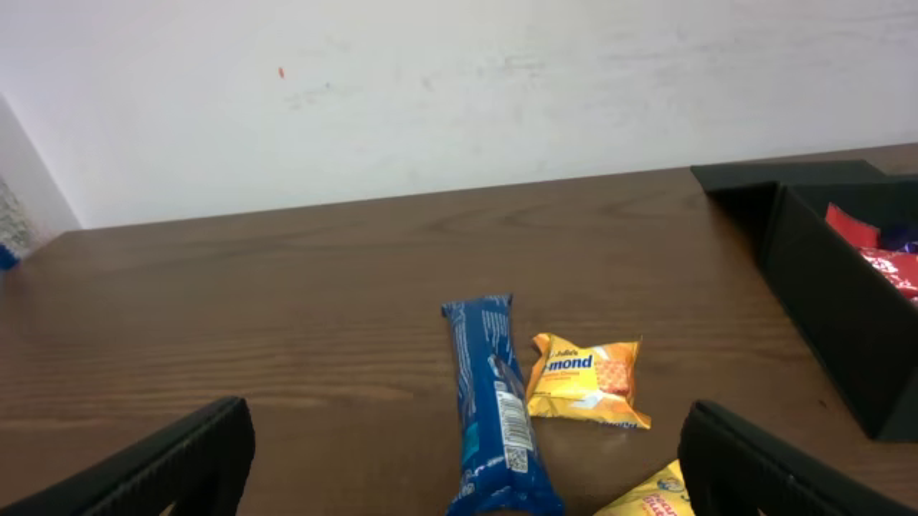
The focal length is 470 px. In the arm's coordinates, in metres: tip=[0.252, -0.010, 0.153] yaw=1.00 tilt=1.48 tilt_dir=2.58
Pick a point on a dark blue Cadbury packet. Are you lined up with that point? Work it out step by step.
Dark blue Cadbury packet: pixel (505, 479)
Where the gripper would land if lowered straight down: below the image
Error right in the image: about 0.010 m
Error up in the image: about 0.072 m
Image right, in the arm's axes = (cos(yaw), sin(yaw)) = (cos(1.00), sin(1.00)) = (0.540, 0.841)
Image up, in the arm's axes = (-sin(yaw), cos(yaw)) = (-0.841, 0.540)
Move = error right * image right + error up * image up = 0.010 * (0.540, 0.841) + 0.072 * (-0.841, 0.540) = (-0.055, 0.047) m
Target = tip + move = (0.252, -0.010) + (-0.055, 0.047) = (0.197, 0.037) m
Length of the move = sqrt((-0.055)^2 + 0.047^2) = 0.072 m
Lined up (within 0.02 m)? 0.072 >= 0.02, so no
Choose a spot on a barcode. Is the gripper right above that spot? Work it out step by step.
Barcode: pixel (514, 424)
Where the gripper would land if lowered straight down: below the image
Error right in the image: about 0.016 m
Error up in the image: about 0.098 m
Image right, in the arm's axes = (cos(yaw), sin(yaw)) = (cos(1.00), sin(1.00)) = (0.540, 0.841)
Image up, in the arm's axes = (-sin(yaw), cos(yaw)) = (-0.841, 0.540)
Move = error right * image right + error up * image up = 0.016 * (0.540, 0.841) + 0.098 * (-0.841, 0.540) = (-0.074, 0.066) m
Target = tip + move = (0.252, -0.010) + (-0.074, 0.066) = (0.178, 0.056) m
Length of the move = sqrt((-0.074)^2 + 0.066^2) = 0.099 m
Lined up (within 0.02 m)? 0.099 >= 0.02, so no
